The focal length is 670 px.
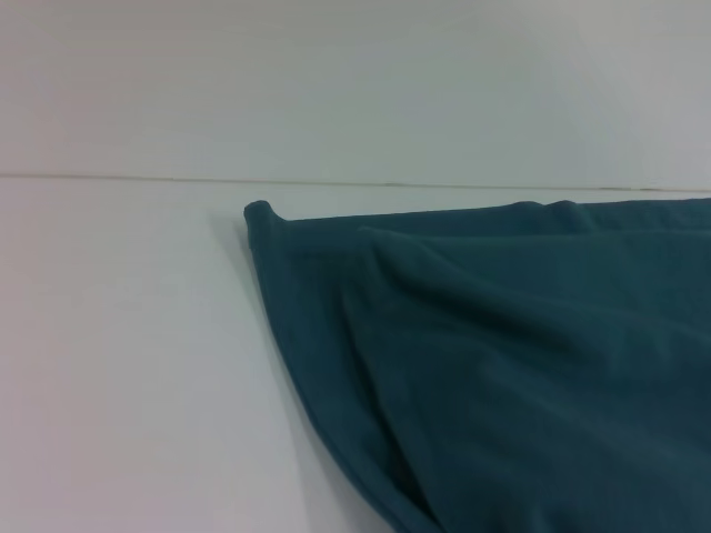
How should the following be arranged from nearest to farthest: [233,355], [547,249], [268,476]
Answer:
[268,476]
[233,355]
[547,249]

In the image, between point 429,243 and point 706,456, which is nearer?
point 706,456

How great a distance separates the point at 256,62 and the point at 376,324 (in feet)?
0.75

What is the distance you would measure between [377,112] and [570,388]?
0.22m

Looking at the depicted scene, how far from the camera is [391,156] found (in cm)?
39.3

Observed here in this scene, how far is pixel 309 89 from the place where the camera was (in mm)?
426

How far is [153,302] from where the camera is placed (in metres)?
0.27

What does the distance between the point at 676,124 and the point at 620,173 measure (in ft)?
0.39

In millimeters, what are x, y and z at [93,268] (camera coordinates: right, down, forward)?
(-103, -1, 277)

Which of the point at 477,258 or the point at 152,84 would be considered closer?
the point at 477,258

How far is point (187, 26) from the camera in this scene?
0.45m

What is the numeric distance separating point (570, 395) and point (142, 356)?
17.2 cm

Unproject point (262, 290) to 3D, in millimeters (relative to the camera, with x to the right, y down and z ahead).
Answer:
(-37, 8, 290)

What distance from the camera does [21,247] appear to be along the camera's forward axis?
276mm

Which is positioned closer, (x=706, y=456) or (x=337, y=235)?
(x=706, y=456)

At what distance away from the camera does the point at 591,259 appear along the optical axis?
0.35m

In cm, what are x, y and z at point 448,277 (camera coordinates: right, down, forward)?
(4.5, 0.3, 30.6)

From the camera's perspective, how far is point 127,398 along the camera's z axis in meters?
0.24

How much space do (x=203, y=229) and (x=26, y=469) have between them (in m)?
0.13

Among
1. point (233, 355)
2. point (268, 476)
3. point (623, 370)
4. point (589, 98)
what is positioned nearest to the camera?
point (268, 476)

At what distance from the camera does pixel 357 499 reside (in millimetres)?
231

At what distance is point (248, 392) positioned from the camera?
251 mm

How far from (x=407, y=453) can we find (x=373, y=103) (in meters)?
0.25
